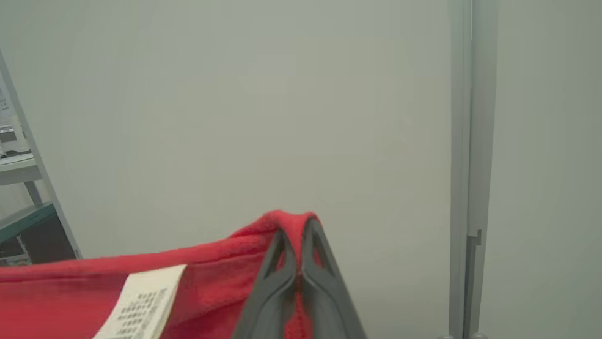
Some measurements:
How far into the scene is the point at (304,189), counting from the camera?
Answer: 63.1 cm
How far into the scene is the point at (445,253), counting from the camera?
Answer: 60.4 cm
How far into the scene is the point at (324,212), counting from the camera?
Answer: 63.4 cm
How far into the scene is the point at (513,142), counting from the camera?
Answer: 53.2 cm
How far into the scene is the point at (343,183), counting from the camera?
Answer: 61.2 cm
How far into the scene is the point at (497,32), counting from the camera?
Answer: 50.0 cm
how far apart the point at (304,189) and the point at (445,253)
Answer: 31.7 cm
